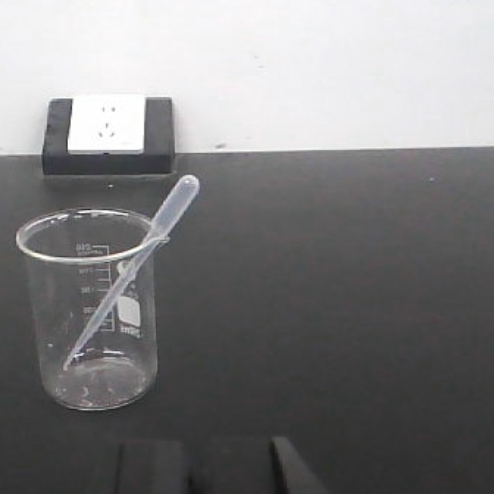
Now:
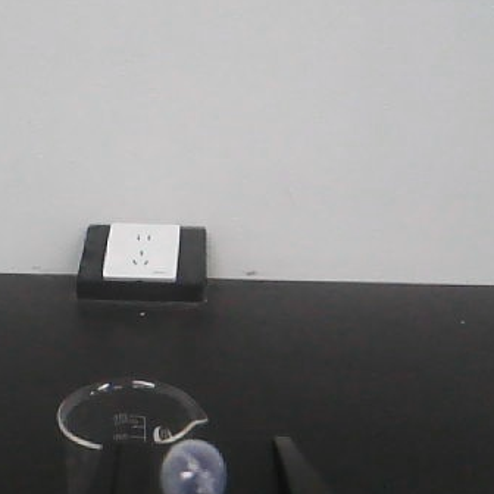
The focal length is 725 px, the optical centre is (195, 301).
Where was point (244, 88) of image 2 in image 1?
out of view
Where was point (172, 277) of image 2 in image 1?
[139, 148]
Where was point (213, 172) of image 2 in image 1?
[177, 38]
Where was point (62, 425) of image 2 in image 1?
[21, 245]
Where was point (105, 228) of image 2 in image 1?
[68, 102]
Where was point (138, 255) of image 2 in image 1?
[104, 127]
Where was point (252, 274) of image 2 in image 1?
[221, 146]
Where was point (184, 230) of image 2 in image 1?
[150, 100]
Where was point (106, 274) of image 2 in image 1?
[71, 148]
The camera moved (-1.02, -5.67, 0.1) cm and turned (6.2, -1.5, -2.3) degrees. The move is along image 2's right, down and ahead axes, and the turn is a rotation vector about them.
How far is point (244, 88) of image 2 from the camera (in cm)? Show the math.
Match in image 1: out of view, so can't triangulate
Depth ≈ 82.6 cm
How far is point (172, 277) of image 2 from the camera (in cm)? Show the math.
Match in image 1: (139, 148)
Lens distortion: small
Corrected for the turn = (139, 148) rotated by (-6.2, 1.5, 2.3) degrees = (163, 227)
Shift in y = 227 − 277 = -50 px
Pixels from centre = 227 − 301 = -74 px
Depth = (focal length × move down − pixels from centre × move ahead) / shift = (725 × (-5.67) − (-74) × 0.1) / (-50) = (-4110.75 − (-7.4)) / (-50) = -4103.35 / (-50) = 82.1 cm
